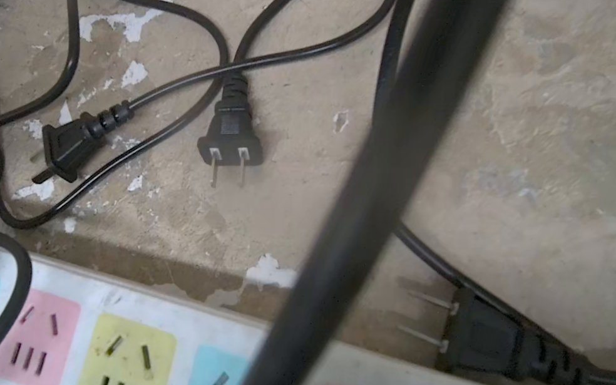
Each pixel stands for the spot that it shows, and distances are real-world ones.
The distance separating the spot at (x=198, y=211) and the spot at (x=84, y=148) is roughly 6.3 cm.
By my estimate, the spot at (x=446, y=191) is 18.4 cm from the camera.
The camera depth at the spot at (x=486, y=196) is 18.2 cm.
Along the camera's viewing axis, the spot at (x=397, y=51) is 20.2 cm out.
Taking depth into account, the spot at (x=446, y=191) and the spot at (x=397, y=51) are 6.3 cm apart.
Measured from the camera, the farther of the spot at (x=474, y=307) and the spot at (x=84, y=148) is the spot at (x=84, y=148).
